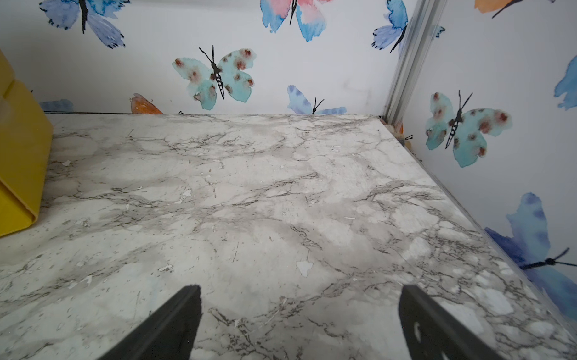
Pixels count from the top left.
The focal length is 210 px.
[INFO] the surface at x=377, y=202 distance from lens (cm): 26.6
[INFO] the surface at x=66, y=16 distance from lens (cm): 34.3
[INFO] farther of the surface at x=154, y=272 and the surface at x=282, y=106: surface at x=282, y=106
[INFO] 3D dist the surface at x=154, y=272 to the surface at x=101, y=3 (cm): 40.5
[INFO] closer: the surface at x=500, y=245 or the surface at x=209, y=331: surface at x=209, y=331
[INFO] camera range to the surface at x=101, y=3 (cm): 33.9
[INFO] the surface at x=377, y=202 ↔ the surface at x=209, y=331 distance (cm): 21.8
